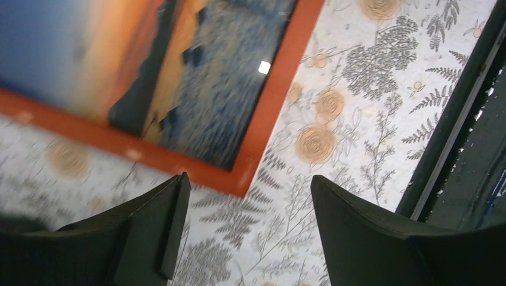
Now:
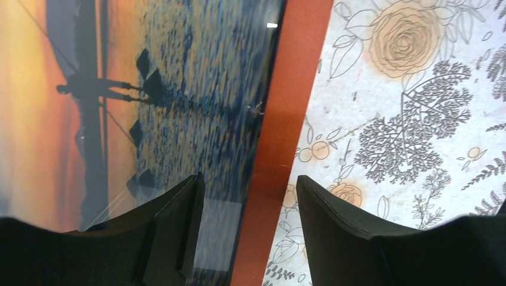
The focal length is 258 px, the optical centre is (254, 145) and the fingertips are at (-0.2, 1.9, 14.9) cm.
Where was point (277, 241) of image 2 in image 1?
[277, 130]
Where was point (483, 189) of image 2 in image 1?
[422, 116]
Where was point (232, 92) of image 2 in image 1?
[273, 1]
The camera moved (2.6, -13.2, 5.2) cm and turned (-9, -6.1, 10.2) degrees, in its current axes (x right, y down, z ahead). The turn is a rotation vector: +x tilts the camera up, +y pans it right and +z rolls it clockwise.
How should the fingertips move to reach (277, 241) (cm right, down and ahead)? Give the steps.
Same point in image 1: (277, 130)
Lens distortion: small
With the camera's turn undone = (277, 130) rotated by (9, 6.1, -10.2) degrees = (299, 82)
Shift in y = 82 - 241 = -159 px
Pixels from centre = 82 - 145 = -63 px
Depth = (focal length * move down - pixels from centre * move ahead) / shift = (258 * (-13.2) - (-63) * 5.2) / (-159) = (-3405.6 - (-327.6)) / (-159) = -3078 / (-159) = 19.4 cm
Right of the camera = (x - centre x) * depth / focal length = (277 - 254) * 19.4 / 258 = 1.7 cm
Down from the camera = (y - centre y) * depth / focal length = (241 - 145) * 19.4 / 258 = 7.2 cm
From the fingertips = (right, down, depth) - fingertips = (1.7, 7.2, 19.4) - (-0.2, 1.9, 14.9) = (1.9, 5.3, 4.5) cm
Between the fingers? no
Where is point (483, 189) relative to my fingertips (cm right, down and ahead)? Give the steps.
Same point in image 1: (422, 116)
Lens distortion: small
With the camera's turn undone = (422, 116) rotated by (9, 6.1, -10.2) degrees = (460, 34)
Shift in y = 34 - 189 = -155 px
Pixels from centre = 34 - 145 = -111 px
Depth = (focal length * move down - pixels from centre * move ahead) / shift = (258 * (-13.2) - (-111) * 5.2) / (-155) = (-3405.6 - (-577.2)) / (-155) = -2828.4 / (-155) = 18.2 cm
Right of the camera ~ 16.4 cm
Down from the camera ~ 3.2 cm
From the fingertips = (right, down, depth) - fingertips = (16.4, 3.2, 18.2) - (-0.2, 1.9, 14.9) = (16.6, 1.3, 3.3) cm
Between the fingers? no
